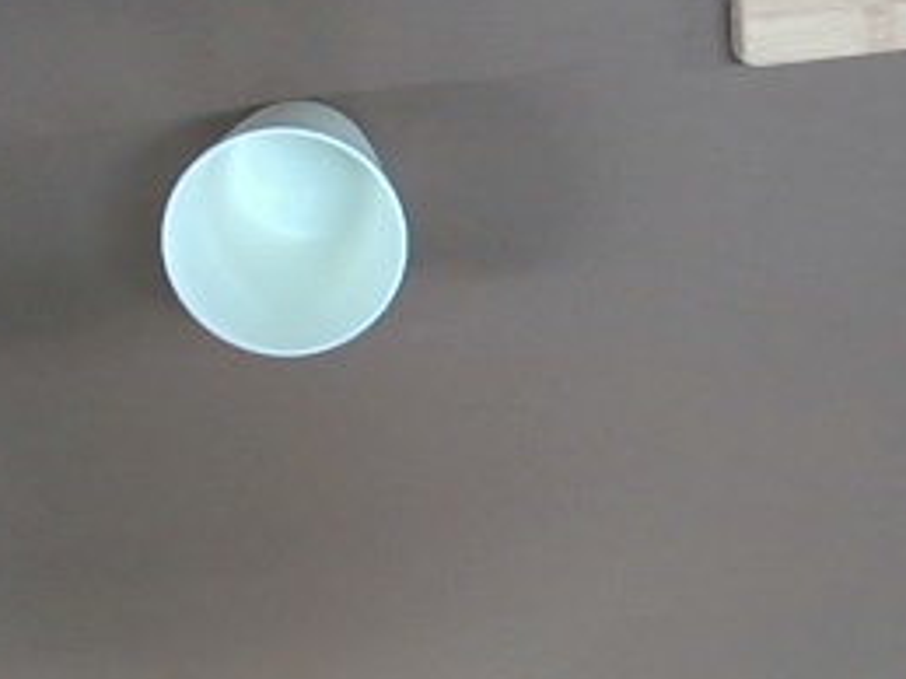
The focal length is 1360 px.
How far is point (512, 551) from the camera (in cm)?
55.6
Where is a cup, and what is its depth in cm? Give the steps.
Location: (281, 225)
Edges: (180, 300), (387, 176)
Size in the image = √((387 - 180)² + (300 - 176)²) = 241 px
Physical size ≈ 8.4 cm
Distance = focal length × physical size / size in the image = 1360 × 8.4 / 241 = 47.4 cm
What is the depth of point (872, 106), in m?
0.497
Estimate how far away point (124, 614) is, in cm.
56.3
